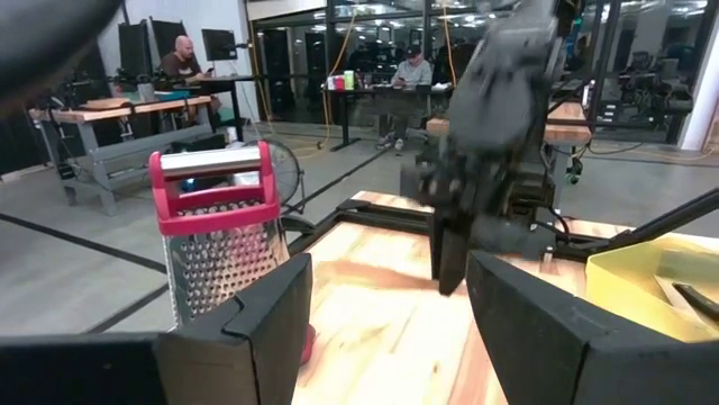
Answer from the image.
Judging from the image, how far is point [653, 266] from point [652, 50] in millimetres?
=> 4491mm
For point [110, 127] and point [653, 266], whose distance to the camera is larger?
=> Point [110, 127]
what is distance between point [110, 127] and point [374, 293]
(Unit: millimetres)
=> 3576mm
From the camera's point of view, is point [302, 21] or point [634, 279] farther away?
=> Point [302, 21]
